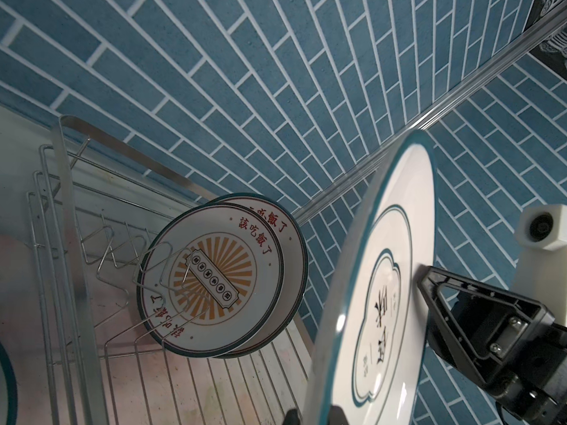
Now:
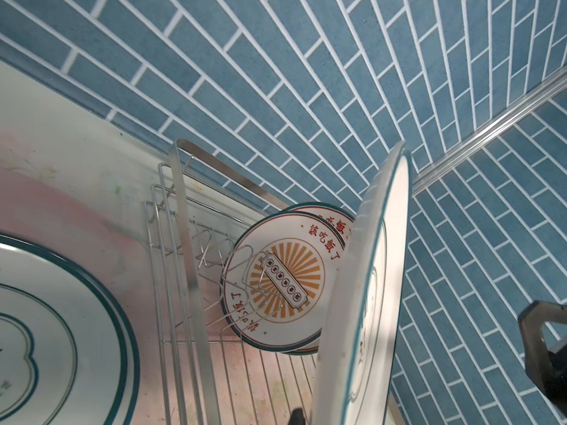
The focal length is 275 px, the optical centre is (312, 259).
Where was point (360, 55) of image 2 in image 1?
[289, 38]
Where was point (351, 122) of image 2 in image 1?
[285, 109]
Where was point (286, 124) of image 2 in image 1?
[213, 107]
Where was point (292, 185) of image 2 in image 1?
[226, 175]
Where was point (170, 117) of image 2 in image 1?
[64, 90]
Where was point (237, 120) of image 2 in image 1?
[154, 99]
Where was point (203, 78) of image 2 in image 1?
[104, 45]
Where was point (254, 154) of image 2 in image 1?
[179, 139]
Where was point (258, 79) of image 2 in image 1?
[175, 53]
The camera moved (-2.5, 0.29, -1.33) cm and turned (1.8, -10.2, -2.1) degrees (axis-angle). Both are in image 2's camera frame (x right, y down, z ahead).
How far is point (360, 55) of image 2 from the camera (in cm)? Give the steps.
Same point in image 1: (289, 38)
Lens distortion: small, but non-square pixels can throw off triangulation
Estimated depth ≈ 46.8 cm
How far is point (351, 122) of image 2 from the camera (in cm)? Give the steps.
Same point in image 1: (285, 109)
Lens distortion: small, but non-square pixels can throw off triangulation
Estimated depth ≈ 57.5 cm
